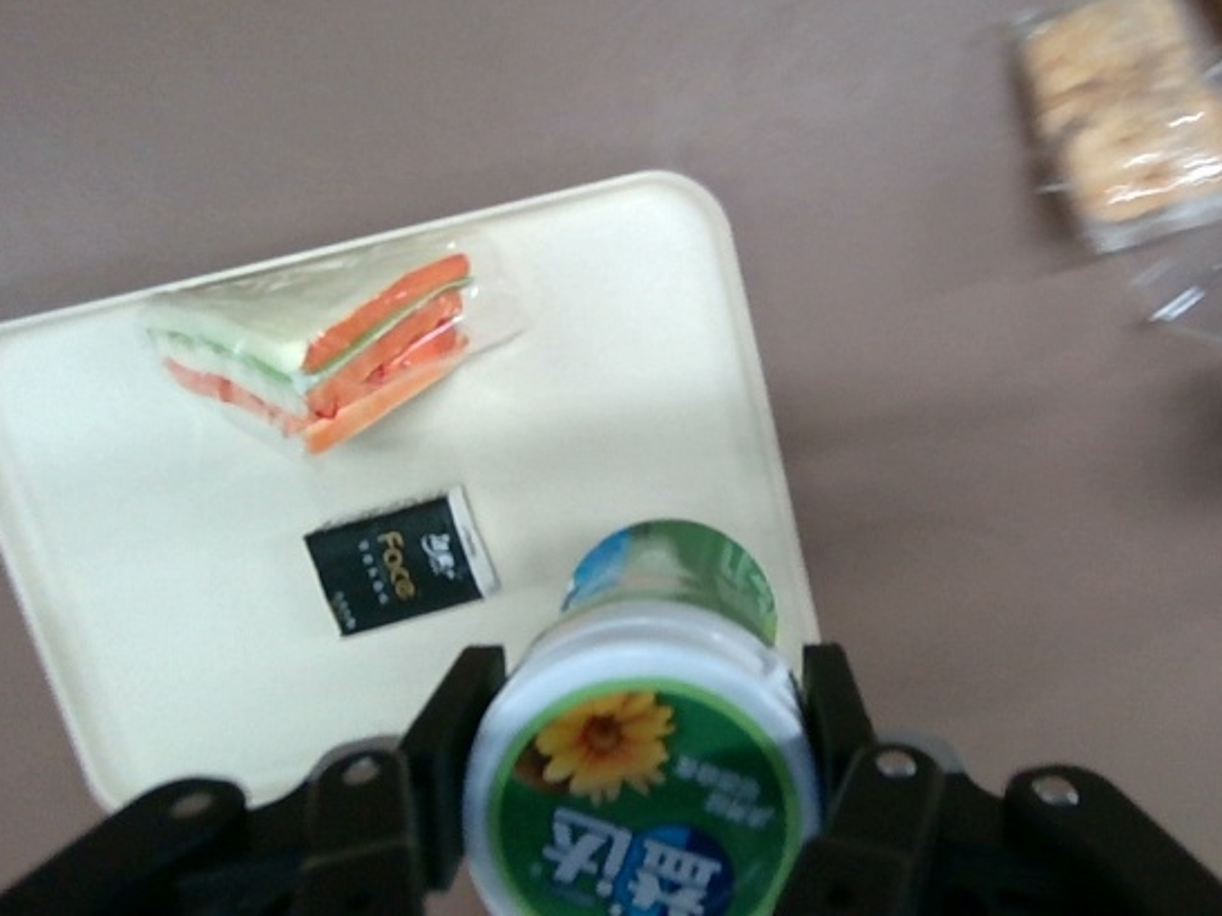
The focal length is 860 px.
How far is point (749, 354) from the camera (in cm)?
41.3
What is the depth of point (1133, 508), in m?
0.427
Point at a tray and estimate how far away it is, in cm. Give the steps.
Position in the image: (150, 523)
Edge pixels: (16, 589), (768, 412)
Apparent size = √((768 − 16)² + (589 − 412)²) = 773 px
Actual size ≈ 38.9 cm
Depth = focal length × actual size ÷ apparent size = 860 × 38.9 ÷ 773 = 43.3 cm
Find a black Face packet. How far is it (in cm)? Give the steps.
Position in the image: (414, 559)
Edge pixels: (321, 587), (480, 539)
Apparent size = √((480 − 321)² + (587 − 539)²) = 166 px
Actual size ≈ 7.6 cm
Depth = focal length × actual size ÷ apparent size = 860 × 7.6 ÷ 166 = 39.4 cm
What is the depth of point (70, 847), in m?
0.092
